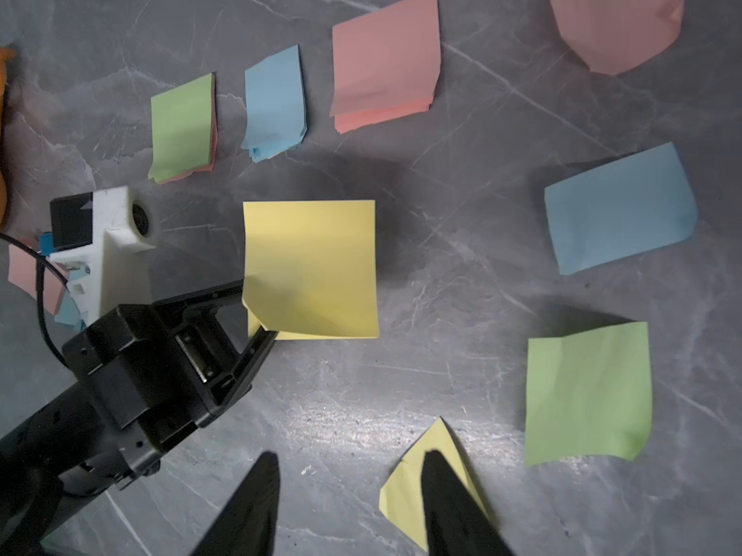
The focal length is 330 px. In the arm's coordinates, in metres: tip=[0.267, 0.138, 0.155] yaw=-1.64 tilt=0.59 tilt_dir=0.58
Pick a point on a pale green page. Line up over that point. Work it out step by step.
Pale green page: pixel (590, 393)
Going straight down, the gripper lands at: (420, 361)
Gap right in the picture ≈ 0.099 m
Gap up in the picture ≈ -0.008 m
Picture right, in the arm's axes = (cos(yaw), sin(yaw)) = (cos(-1.64), sin(-1.64)) = (-0.069, -0.998)
Picture up, in the arm's axes = (-sin(yaw), cos(yaw)) = (0.998, -0.069)
Move = gap right × picture right + gap up × picture up = 0.099 × (-0.069, -0.998) + (-0.008) × (0.998, -0.069) = (-0.015, -0.098) m
New position = tip + move = (0.267, 0.138) + (-0.015, -0.098) = (0.252, 0.040) m
Distance to move = √((-0.015)² + (-0.098)²) = 0.099 m
Lined up already (within 0.02 m)? 0.099 ≥ 0.02, so no
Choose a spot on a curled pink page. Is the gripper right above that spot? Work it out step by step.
Curled pink page: pixel (615, 33)
Going straight down, the gripper lands at: (420, 361)
Gap right in the picture ≈ 0.107 m
Gap up in the picture ≈ 0.185 m
Picture right, in the arm's axes = (cos(yaw), sin(yaw)) = (cos(-1.64), sin(-1.64)) = (-0.069, -0.998)
Picture up, in the arm's axes = (-sin(yaw), cos(yaw)) = (0.998, -0.069)
Move = gap right × picture right + gap up × picture up = 0.107 × (-0.069, -0.998) + 0.185 × (0.998, -0.069) = (0.177, -0.120) m
New position = tip + move = (0.267, 0.138) + (0.177, -0.120) = (0.444, 0.018) m
Distance to move = √(0.177² + (-0.120)²) = 0.214 m
Lined up (within 0.02 m)? 0.214 ≥ 0.02, so no
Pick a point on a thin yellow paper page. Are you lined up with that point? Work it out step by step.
Thin yellow paper page: pixel (399, 498)
Going straight down, the gripper lands at: (420, 361)
Gap right in the picture ≈ -0.013 m
Gap up in the picture ≈ -0.095 m
Picture right, in the arm's axes = (cos(yaw), sin(yaw)) = (cos(-1.64), sin(-1.64)) = (-0.069, -0.998)
Picture up, in the arm's axes = (-sin(yaw), cos(yaw)) = (0.998, -0.069)
Move = gap right × picture right + gap up × picture up = -0.013 × (-0.069, -0.998) + (-0.095) × (0.998, -0.069) = (-0.094, 0.020) m
New position = tip + move = (0.267, 0.138) + (-0.094, 0.020) = (0.173, 0.158) m
Distance to move = √((-0.094)² + 0.020²) = 0.096 m
Lined up (within 0.02 m)? 0.096 ≥ 0.02, so no
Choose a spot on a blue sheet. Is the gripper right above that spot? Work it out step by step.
Blue sheet: pixel (622, 209)
Going straight down, the gripper lands at: (420, 361)
Gap right in the picture ≈ 0.111 m
Gap up in the picture ≈ 0.091 m
Picture right, in the arm's axes = (cos(yaw), sin(yaw)) = (cos(-1.64), sin(-1.64)) = (-0.069, -0.998)
Picture up, in the arm's axes = (-sin(yaw), cos(yaw)) = (0.998, -0.069)
Move = gap right × picture right + gap up × picture up = 0.111 × (-0.069, -0.998) + 0.091 × (0.998, -0.069) = (0.083, -0.117) m
New position = tip + move = (0.267, 0.138) + (0.083, -0.117) = (0.350, 0.021) m
Distance to move = √(0.083² + (-0.117)²) = 0.143 m
Lined up (within 0.02 m)? 0.143 ≥ 0.02, so no
